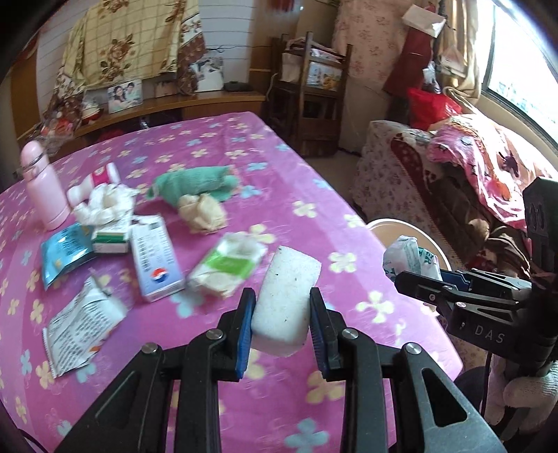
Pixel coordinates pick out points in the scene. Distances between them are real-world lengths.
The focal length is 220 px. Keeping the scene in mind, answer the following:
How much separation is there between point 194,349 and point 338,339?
5.4cm

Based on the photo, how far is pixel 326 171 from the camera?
133.3 centimetres

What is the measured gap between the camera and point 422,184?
24.71 inches

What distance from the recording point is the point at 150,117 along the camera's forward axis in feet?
3.493

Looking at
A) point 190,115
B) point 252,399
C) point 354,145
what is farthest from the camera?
point 354,145

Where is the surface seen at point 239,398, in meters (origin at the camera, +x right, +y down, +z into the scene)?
(-0.034, 0.137, 0.145)

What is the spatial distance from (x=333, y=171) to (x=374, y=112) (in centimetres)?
64.8

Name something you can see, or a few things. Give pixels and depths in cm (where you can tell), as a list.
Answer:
- white foam block [286,299]: 10.7 cm
- pink bottle [43,188]
- beige paper wad [202,212]: 24.1 cm
- green-labelled tissue pack [227,264]: 21.8 cm
- printed flat wrapper [81,324]
- long white medicine box [155,256]: 21.1 cm

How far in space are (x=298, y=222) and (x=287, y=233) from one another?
32 mm

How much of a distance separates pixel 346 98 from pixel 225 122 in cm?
120.4

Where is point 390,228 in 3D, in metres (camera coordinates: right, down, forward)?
(0.280, -0.028, 0.485)

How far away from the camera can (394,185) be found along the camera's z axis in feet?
2.537

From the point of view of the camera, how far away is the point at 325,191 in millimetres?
369

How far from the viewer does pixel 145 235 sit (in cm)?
22.7

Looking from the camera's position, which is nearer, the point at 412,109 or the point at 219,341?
the point at 219,341

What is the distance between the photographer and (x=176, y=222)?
27.5 cm

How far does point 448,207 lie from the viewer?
0.519 m

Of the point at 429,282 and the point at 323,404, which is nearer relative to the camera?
the point at 429,282
